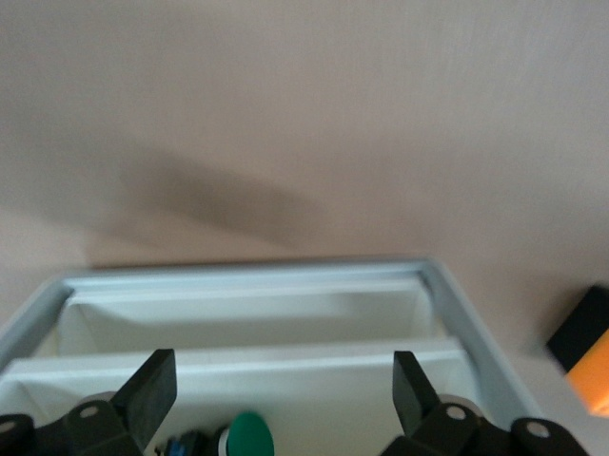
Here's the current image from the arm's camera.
<question>Where along the depth axis is the spot at pixel x=246, y=175, counting from the camera? Measure in inches.</question>
<answer>Relative to the camera, the spot at pixel x=246, y=175 sits at a depth of 9.5 inches.</answer>
<question>Where along the depth axis is the spot at pixel x=142, y=281, counting from the camera? Measure in inches.</question>
<answer>Relative to the camera, the spot at pixel x=142, y=281 sits at a depth of 10.3 inches.</answer>
<question>Where along the depth axis is the green-capped button near x=250, y=436, counting from the camera? Measure in inches.</question>
<answer>Relative to the camera, the green-capped button near x=250, y=436 sits at a depth of 8.6 inches.</answer>
<question>Where along the depth axis is the open drawer near x=246, y=275, counting from the camera? Measure in inches.</question>
<answer>Relative to the camera, the open drawer near x=246, y=275 sits at a depth of 10.3 inches.</answer>
<question>Where along the depth axis is the spot at pixel x=488, y=110, counting from the camera? Measure in inches.</question>
<answer>Relative to the camera, the spot at pixel x=488, y=110 sits at a depth of 8.8 inches.</answer>
<question>Where along the depth axis is the spot at pixel x=375, y=199, counting from the camera? Measure in inches.</question>
<answer>Relative to the camera, the spot at pixel x=375, y=199 sits at a depth of 9.9 inches.</answer>
<question>Which is the more faraway one, the spot at pixel x=517, y=284 or the spot at pixel x=191, y=50?</question>
<answer>Of the spot at pixel x=517, y=284 and the spot at pixel x=191, y=50, the more distant from the viewpoint is the spot at pixel x=517, y=284.</answer>
